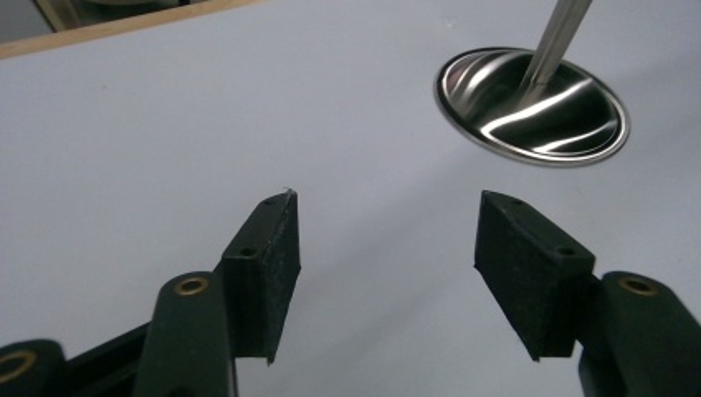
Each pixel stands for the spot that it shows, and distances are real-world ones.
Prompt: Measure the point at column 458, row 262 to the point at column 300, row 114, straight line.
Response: 15.5 centimeters

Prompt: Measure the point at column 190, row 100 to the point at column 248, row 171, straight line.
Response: 9.2 centimeters

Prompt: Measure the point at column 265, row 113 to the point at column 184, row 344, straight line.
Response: 23.4 centimeters

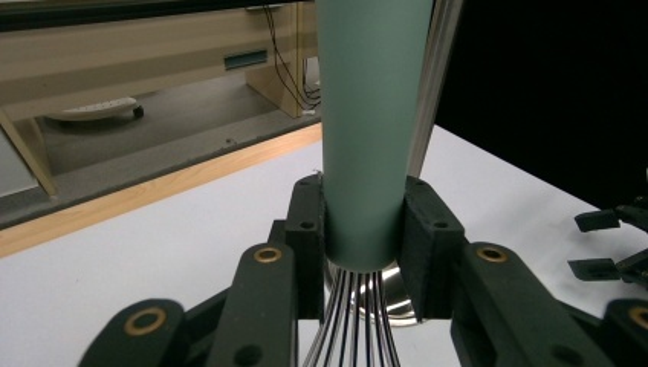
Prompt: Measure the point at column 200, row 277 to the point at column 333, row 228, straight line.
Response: 31.2 centimeters

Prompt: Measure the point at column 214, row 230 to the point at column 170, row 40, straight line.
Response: 115.9 centimeters

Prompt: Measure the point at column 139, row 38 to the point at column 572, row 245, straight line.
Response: 141.8 centimeters

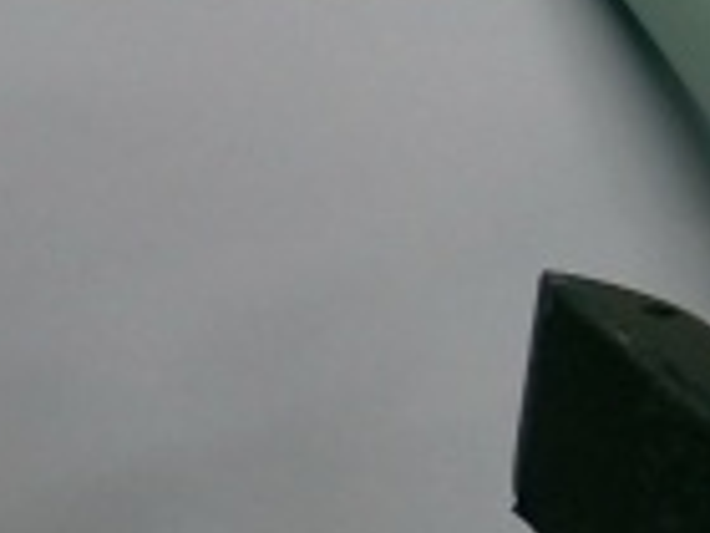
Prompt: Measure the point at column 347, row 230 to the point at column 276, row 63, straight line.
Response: 3.8 centimeters

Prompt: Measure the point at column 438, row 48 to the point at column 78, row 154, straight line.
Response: 7.4 centimeters

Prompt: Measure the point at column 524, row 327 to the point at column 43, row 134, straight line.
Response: 8.2 centimeters

